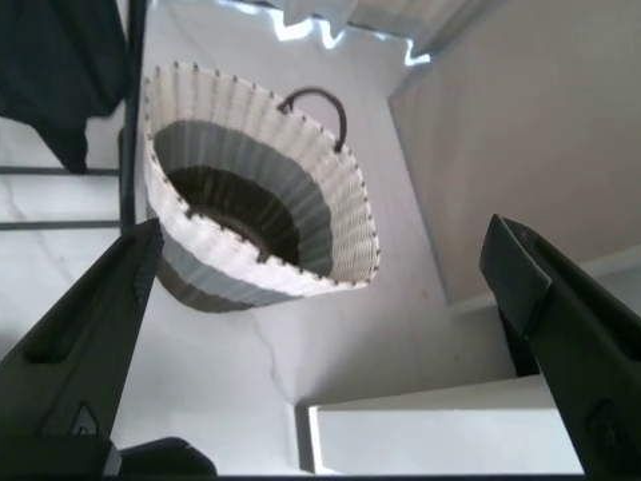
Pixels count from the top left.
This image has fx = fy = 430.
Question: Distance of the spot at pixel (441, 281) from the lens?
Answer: 1.425 metres from the camera.

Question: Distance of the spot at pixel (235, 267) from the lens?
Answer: 0.764 metres from the camera.

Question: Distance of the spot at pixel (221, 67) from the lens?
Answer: 1.350 metres from the camera.

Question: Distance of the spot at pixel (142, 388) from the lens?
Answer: 0.944 metres from the camera.

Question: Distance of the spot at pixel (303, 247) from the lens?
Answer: 1.037 metres from the camera.

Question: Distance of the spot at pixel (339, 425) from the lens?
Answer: 0.901 metres from the camera.

